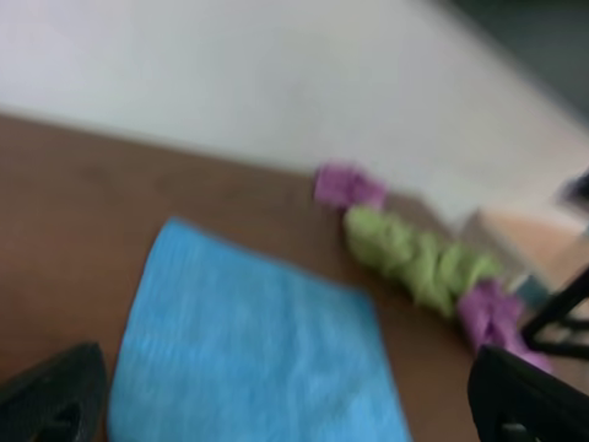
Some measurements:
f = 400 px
| the point at 501,368 camera distance | 0.084 meters |
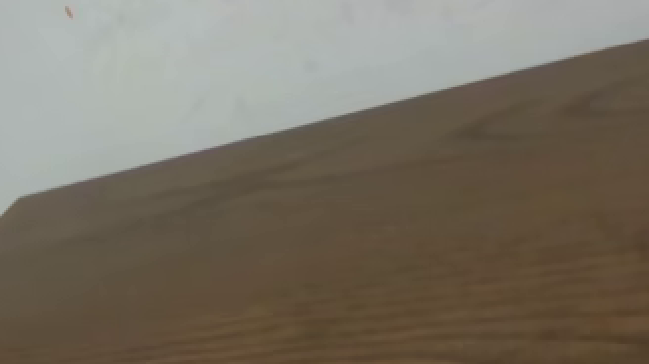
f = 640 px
| the point at 386,291 camera distance | 0.381 meters |
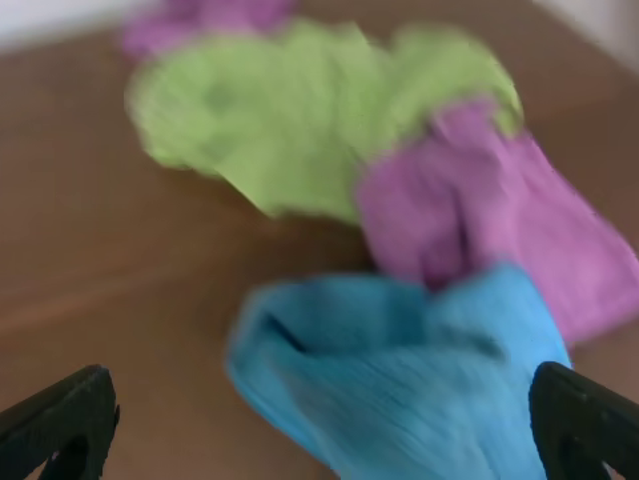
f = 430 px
| the point at 44,170 camera distance | 0.357 meters |
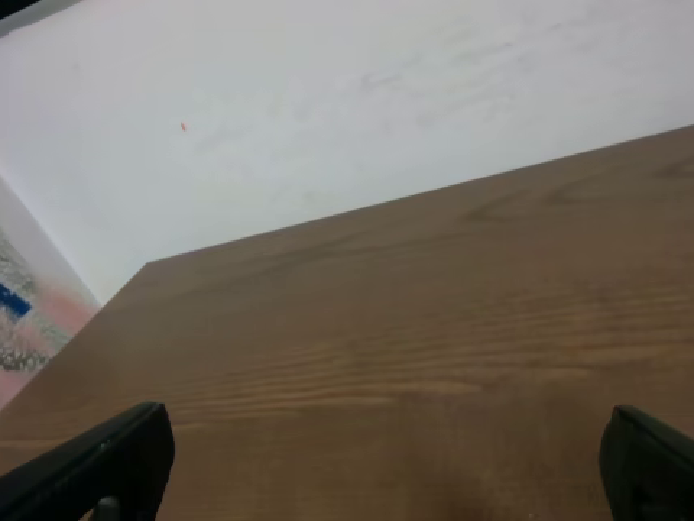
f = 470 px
| the point at 187,243 camera distance | 0.743 meters |
